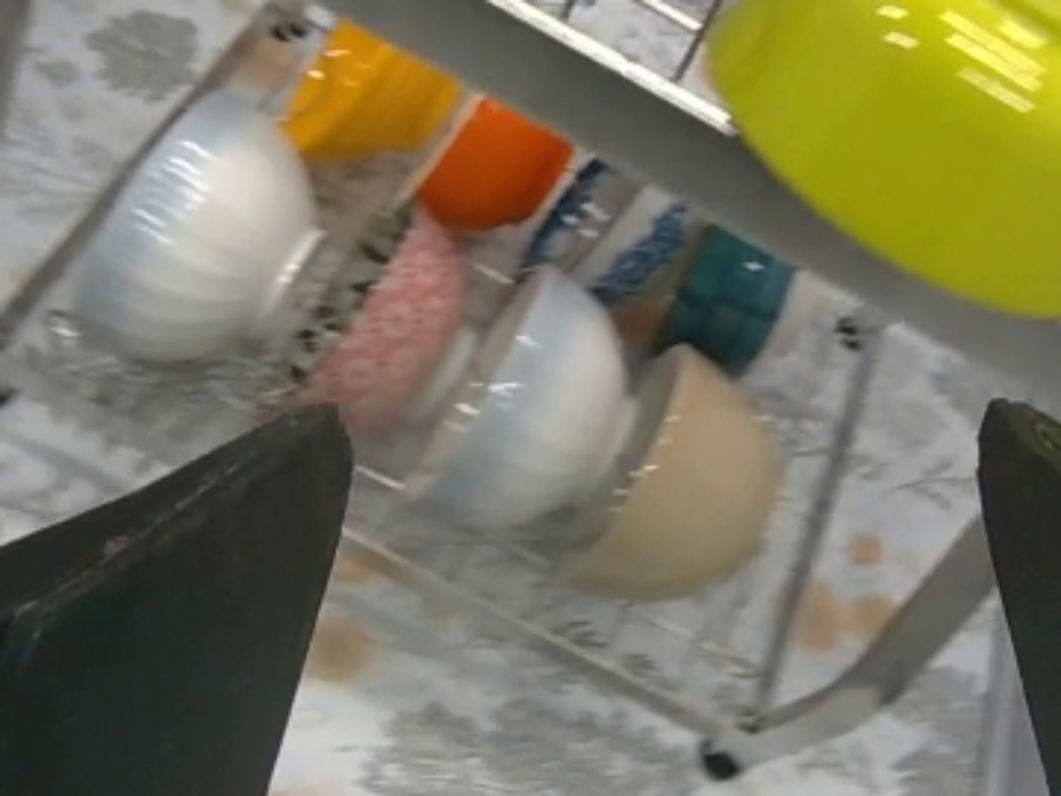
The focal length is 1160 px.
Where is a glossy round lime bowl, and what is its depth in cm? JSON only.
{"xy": [935, 72], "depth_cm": 22.7}
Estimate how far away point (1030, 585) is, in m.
0.13
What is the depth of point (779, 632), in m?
0.59
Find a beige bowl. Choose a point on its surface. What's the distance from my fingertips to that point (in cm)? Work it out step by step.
Where the fingertips would meet: at (659, 427), depth ≈ 14.9 cm
Beige bowl: at (691, 484), depth ≈ 46.1 cm
Ahead = object depth - fingertip depth = 46.1 - 14.9 = 31.2 cm
Right of the fingertips ≈ 1.0 cm
Down from the fingertips ≈ 6.3 cm
Total distance = sqrt(ahead^2 + right^2 + down^2) = sqrt(31.2^2 + 1.0^2 + 6.3^2) = 31.8 cm
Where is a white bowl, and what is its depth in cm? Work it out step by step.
Pixel: (193, 263)
Opposite edges: (148, 360), (268, 120)
Size in the image = sqrt((268 - 148)^2 + (360 - 120)^2) = 268 px
Real size ≈ 10.7 cm
Depth = focal length * real size / size in the image = 1160 * 10.7 / 268 = 46.3 cm
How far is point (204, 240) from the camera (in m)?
0.44
